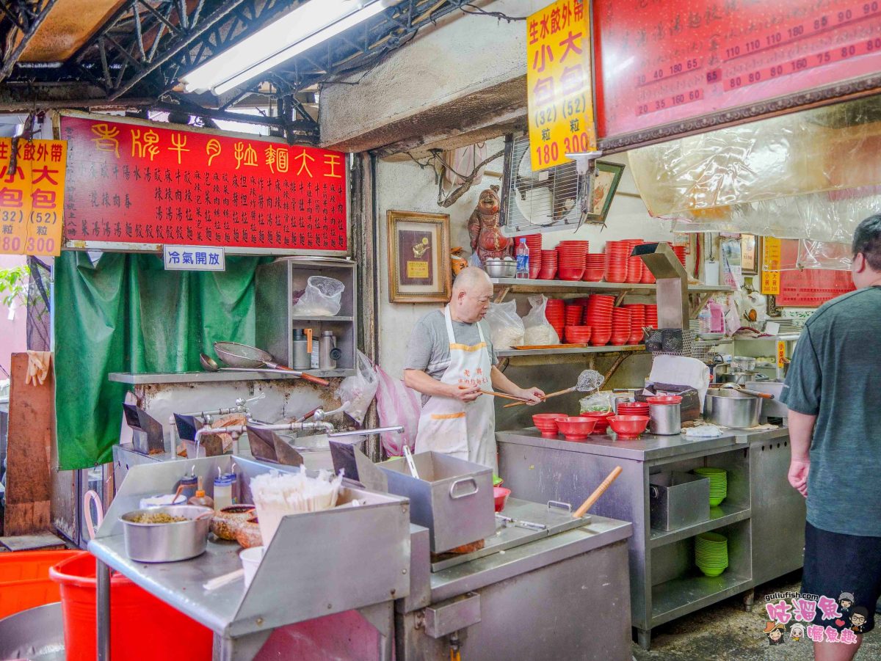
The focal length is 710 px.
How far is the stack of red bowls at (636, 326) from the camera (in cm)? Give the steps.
Opposite edges: (634, 303), (638, 344)
Physical span ≈ 36.0 cm
Span in the image = √((638 − 634)² + (344 − 303)²) = 41 px
Distance = focal length × physical span ÷ span in the image = 710 × 36.0 ÷ 41 = 623.4 cm
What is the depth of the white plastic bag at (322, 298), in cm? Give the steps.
Opposite edges: (293, 305), (341, 305)
Physical span ≈ 33.5 cm
Span in the image = 341 − 293 = 48 px
Distance = focal length × physical span ÷ span in the image = 710 × 33.5 ÷ 48 = 495.5 cm
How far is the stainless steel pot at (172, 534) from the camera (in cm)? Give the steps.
Opposite edges: (124, 539), (209, 529)
Physical span ≈ 27.5 cm
Span in the image = √((209 − 124)² + (539 − 529)²) = 86 px
Distance = focal length × physical span ÷ span in the image = 710 × 27.5 ÷ 86 = 227.0 cm
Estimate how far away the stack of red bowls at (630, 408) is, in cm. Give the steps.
Opposite edges: (616, 407), (649, 408)
Physical span ≈ 20.0 cm
Span in the image = √((649 − 616)² + (408 − 407)²) = 33 px
Distance = focal length × physical span ÷ span in the image = 710 × 20.0 ÷ 33 = 430.3 cm
